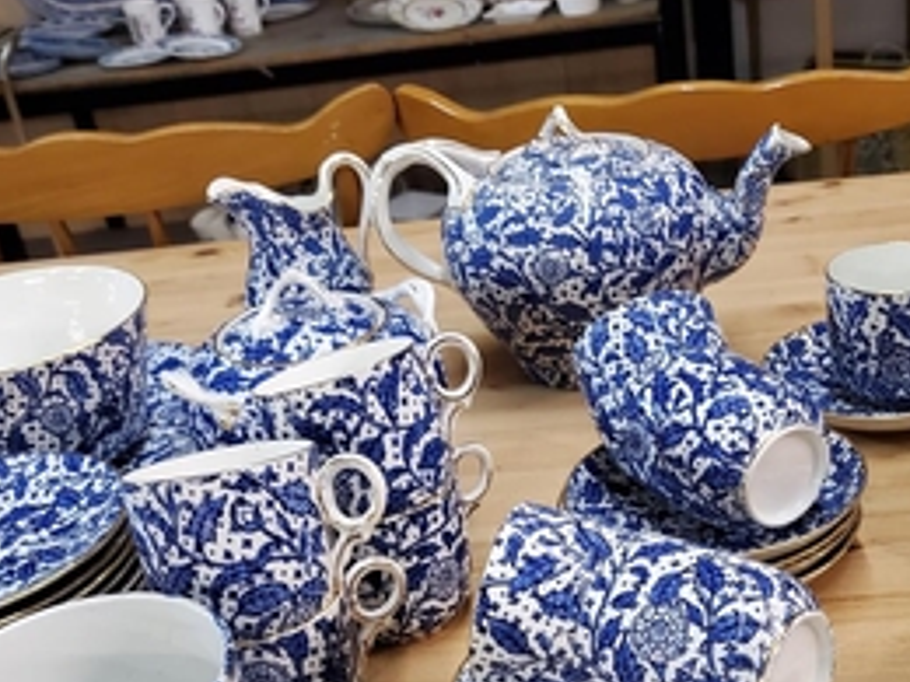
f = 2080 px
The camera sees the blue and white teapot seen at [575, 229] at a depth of 94.5 centimeters.
